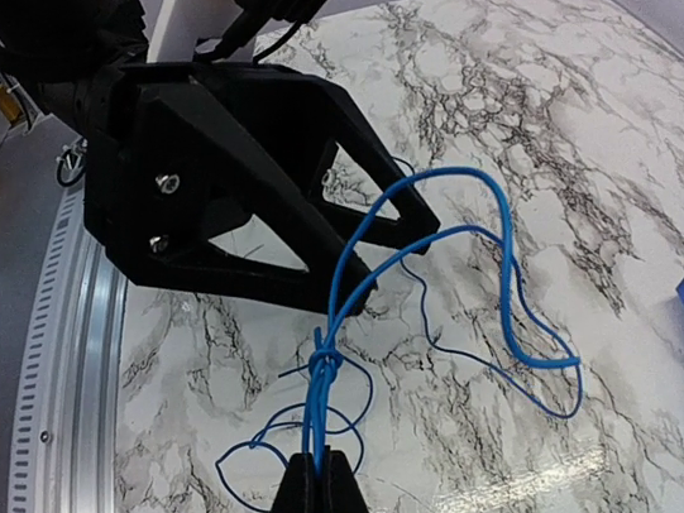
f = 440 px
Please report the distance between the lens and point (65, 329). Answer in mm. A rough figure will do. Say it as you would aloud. three hundred fifty-two millimetres
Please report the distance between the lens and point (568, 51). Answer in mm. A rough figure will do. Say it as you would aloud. four hundred forty-eight millimetres
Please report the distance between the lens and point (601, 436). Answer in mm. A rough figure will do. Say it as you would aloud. two hundred twenty-eight millimetres
